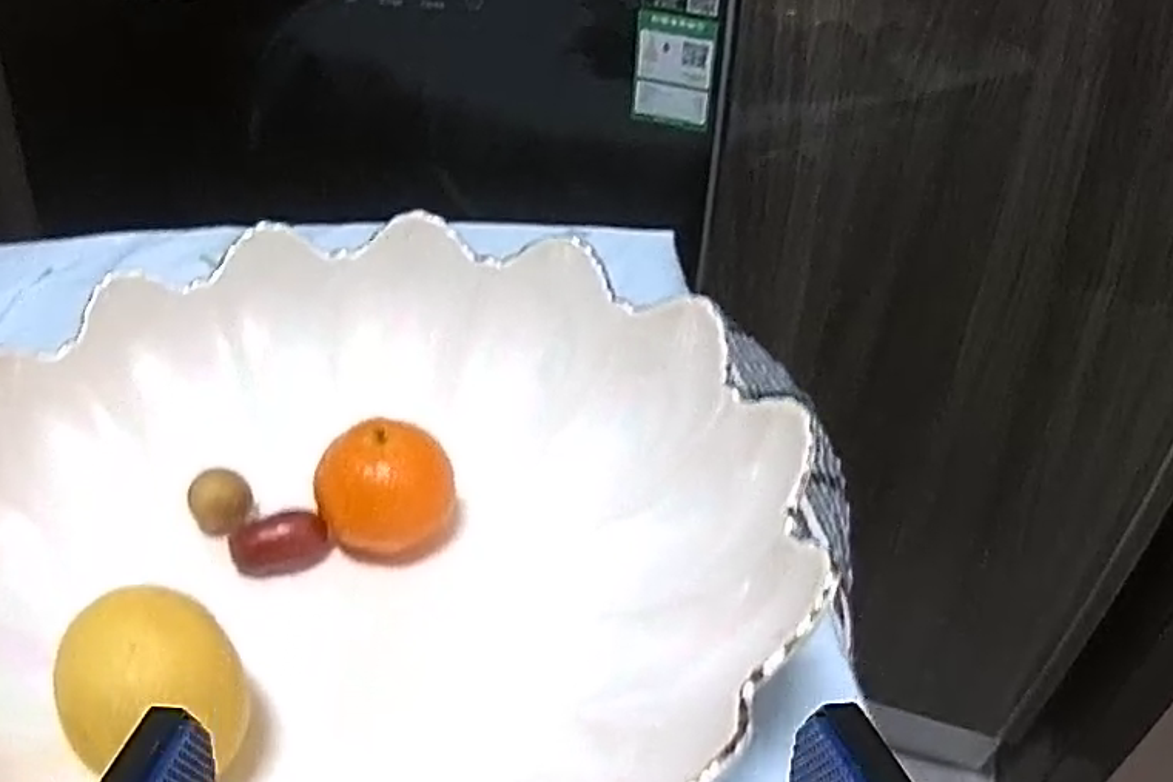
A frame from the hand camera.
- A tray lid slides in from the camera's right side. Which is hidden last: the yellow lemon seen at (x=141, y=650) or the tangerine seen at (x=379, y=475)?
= the yellow lemon
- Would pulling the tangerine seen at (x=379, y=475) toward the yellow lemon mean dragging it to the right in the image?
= no
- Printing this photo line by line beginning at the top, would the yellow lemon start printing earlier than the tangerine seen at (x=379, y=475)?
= no
